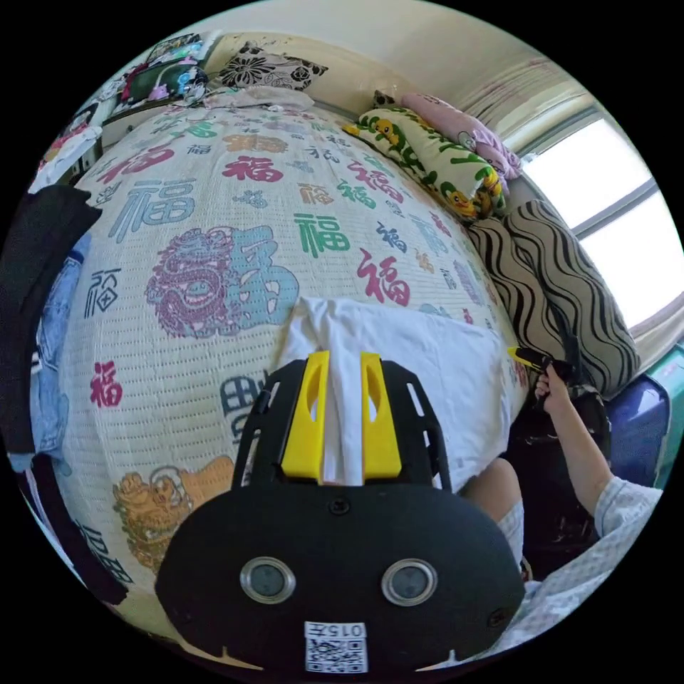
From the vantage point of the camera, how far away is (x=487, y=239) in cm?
75.7

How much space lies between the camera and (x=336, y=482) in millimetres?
189

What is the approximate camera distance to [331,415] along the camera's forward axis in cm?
21.1

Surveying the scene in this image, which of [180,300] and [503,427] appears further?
[503,427]

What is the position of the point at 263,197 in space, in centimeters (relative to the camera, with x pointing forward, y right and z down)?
(26.5, -13.9, -25.5)

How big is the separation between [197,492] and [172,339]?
0.15 m

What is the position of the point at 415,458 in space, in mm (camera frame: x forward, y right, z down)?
(62, 25, 39)

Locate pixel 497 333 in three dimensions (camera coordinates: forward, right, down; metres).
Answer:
(0.564, 0.518, -0.050)

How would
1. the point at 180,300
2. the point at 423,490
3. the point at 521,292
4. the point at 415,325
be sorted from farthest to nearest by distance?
1. the point at 521,292
2. the point at 415,325
3. the point at 180,300
4. the point at 423,490

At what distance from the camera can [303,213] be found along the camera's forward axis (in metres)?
0.29

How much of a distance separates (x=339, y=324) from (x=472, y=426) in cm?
32.8

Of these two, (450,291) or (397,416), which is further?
(450,291)

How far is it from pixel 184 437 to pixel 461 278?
2.261ft

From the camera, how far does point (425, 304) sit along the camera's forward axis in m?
0.36

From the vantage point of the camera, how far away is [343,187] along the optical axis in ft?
1.24

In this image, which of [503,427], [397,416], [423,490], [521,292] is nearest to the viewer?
[423,490]

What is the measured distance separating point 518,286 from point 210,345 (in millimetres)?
1099

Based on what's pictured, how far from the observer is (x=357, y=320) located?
0.25 metres

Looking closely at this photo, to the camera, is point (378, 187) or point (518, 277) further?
point (518, 277)

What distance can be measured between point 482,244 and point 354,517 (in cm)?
115.2

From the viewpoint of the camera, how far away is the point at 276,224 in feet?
0.85

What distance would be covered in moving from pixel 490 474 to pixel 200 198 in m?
0.81

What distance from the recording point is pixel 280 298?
0.749ft
